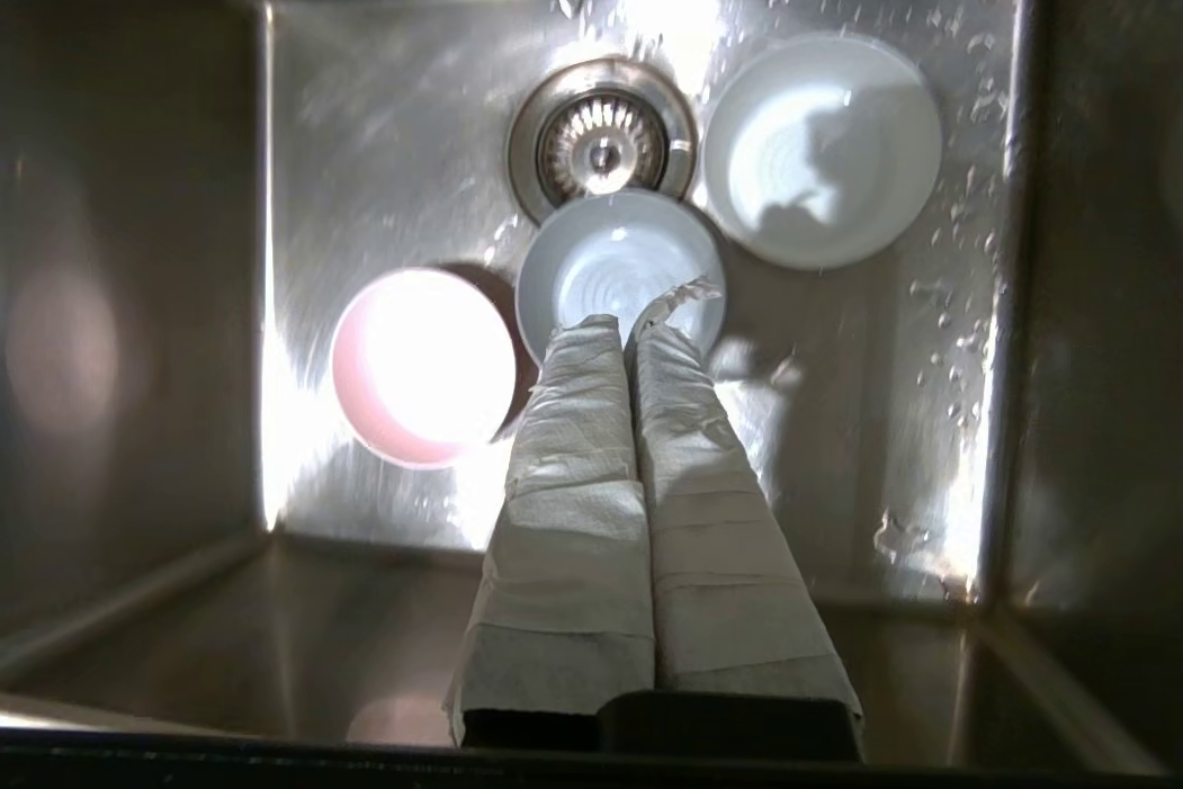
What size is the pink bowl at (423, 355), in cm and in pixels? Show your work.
Physical size ≈ 12.8 cm
Edges: (423, 268), (423, 468)
Size in pixels = 468 - 268 = 200 px
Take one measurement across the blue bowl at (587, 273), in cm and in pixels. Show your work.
Physical size ≈ 12.1 cm
Edges: (515, 291), (714, 243)
Size in pixels = sqrt((714 - 515)^2 + (291 - 243)^2) = 205 px
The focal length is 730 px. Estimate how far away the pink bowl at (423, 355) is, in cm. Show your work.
Distance from the camera = focal length * physical size / size in pixels = 730 * 12.8 / 200 = 46.7 cm
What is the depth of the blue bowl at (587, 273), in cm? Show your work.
Distance from the camera = focal length * physical size / size in pixels = 730 * 12.1 / 205 = 43.1 cm
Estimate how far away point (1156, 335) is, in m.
0.271
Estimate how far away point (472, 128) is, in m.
0.471
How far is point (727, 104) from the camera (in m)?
0.402
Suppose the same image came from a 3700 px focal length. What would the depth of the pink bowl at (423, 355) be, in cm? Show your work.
Distance from the camera = focal length * physical size / size in pixels = 3700 * 12.8 / 200 = 236.8 cm
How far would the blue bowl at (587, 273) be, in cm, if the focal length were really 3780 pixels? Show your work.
Distance from the camera = focal length * physical size / size in pixels = 3780 * 12.1 / 205 = 223.1 cm
